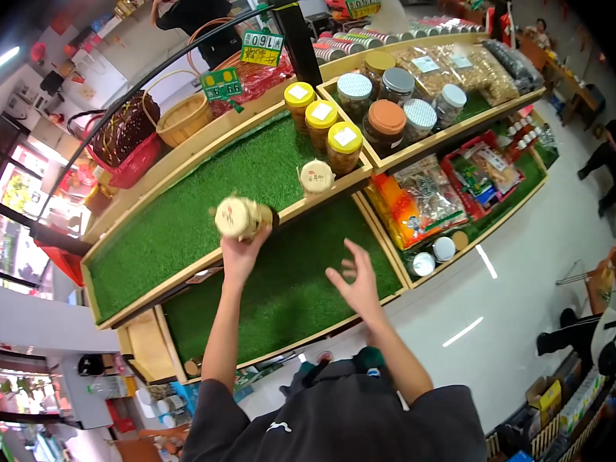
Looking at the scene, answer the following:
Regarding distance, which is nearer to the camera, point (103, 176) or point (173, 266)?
point (173, 266)

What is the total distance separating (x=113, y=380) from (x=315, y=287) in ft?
6.89

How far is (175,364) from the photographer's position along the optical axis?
2.946ft

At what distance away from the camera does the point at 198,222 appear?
663 mm

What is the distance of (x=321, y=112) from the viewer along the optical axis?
475mm

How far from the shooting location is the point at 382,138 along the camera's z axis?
561 millimetres

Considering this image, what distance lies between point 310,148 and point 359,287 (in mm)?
396

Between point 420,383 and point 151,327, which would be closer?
point 420,383

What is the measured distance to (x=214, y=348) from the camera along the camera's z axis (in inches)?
15.62

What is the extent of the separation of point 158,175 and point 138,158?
0.352ft

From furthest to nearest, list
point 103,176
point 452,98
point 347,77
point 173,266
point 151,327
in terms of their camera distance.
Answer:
1. point 151,327
2. point 103,176
3. point 173,266
4. point 347,77
5. point 452,98

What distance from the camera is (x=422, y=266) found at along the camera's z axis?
2.663 feet

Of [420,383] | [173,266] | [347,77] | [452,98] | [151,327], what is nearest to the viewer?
[420,383]

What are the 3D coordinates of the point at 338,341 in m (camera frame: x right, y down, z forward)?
(0.235, 0.814, 1.616)

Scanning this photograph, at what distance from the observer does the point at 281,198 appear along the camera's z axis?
25.22 inches

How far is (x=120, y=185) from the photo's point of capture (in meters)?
0.64

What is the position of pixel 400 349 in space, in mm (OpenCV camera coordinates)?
(184, 228, 396)

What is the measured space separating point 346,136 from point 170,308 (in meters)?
1.19

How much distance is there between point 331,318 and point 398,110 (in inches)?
31.85

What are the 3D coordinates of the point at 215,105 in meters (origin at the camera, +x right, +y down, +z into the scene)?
(-0.363, -0.515, 0.809)

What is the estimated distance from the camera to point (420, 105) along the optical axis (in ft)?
1.74

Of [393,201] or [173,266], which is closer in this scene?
[173,266]

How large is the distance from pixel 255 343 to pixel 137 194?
0.81 metres
